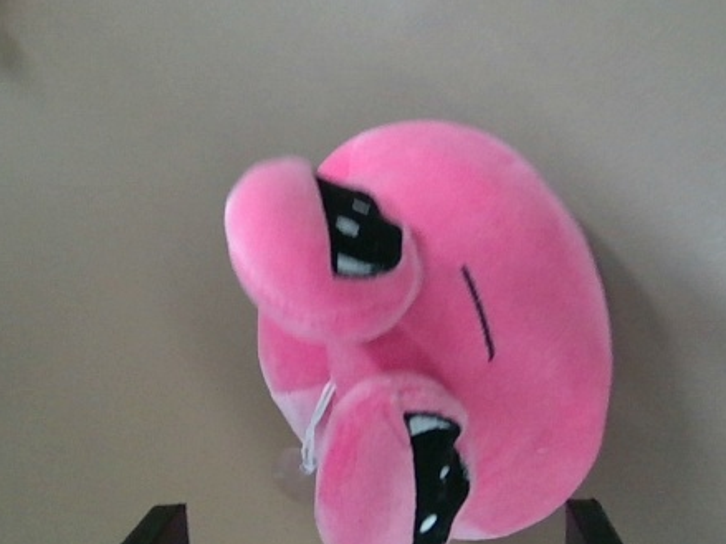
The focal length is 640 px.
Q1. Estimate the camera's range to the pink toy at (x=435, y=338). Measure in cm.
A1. Roughly 20.5 cm from the viewpoint.

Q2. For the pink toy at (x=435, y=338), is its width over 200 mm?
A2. nope

